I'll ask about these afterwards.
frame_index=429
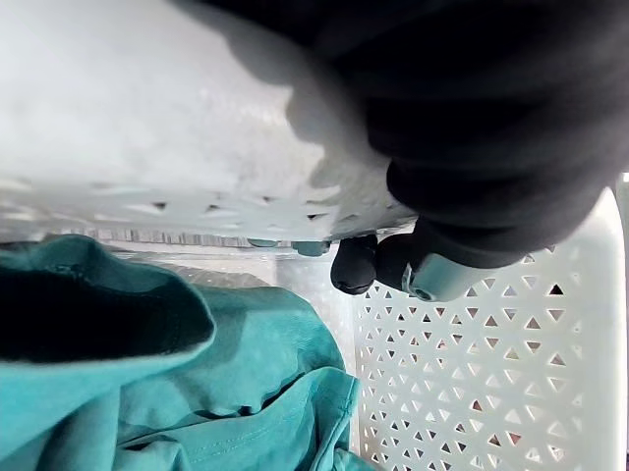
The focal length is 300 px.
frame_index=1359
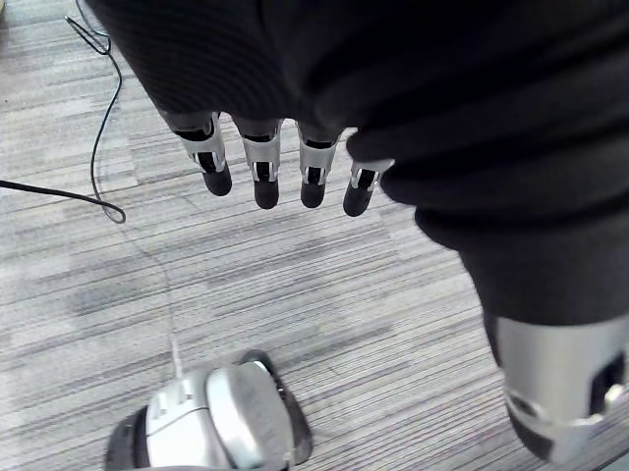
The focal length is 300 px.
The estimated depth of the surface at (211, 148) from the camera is 13.8 centimetres.
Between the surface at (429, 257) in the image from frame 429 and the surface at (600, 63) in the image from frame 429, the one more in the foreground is the surface at (600, 63) in the image from frame 429.
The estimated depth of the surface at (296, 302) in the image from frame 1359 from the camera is 54.6 centimetres.
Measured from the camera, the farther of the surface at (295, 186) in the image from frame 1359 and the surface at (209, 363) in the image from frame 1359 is the surface at (295, 186) in the image from frame 1359.
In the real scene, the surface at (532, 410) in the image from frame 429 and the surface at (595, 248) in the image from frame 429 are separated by 8.1 centimetres, point to point.
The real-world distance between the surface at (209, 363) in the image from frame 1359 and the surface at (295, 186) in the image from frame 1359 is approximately 37.2 centimetres.
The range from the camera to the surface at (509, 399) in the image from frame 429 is 14.5 centimetres.
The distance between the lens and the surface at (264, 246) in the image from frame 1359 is 58.0 centimetres.
